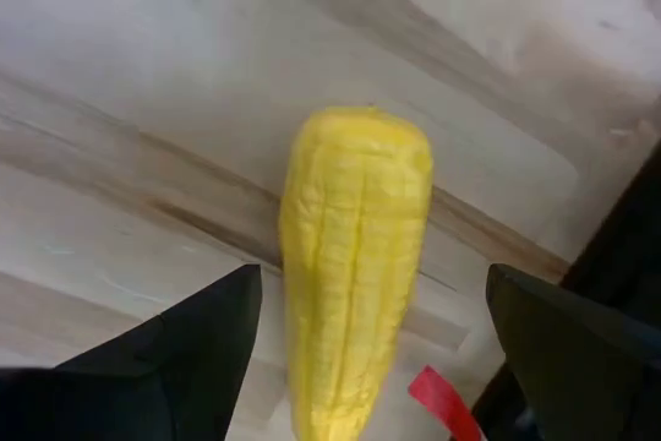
Q: Does the extended centerline of the gripper come within 2 in of the yellow corn cob at pixel (x=361, y=164)? Return a boolean.
A: true
